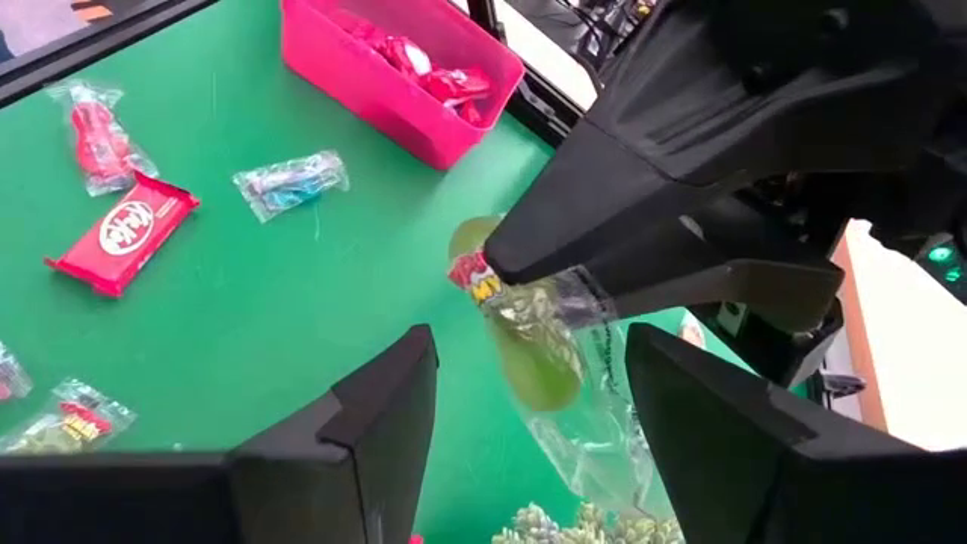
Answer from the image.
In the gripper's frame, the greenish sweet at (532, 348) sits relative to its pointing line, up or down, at 0.009 metres up.
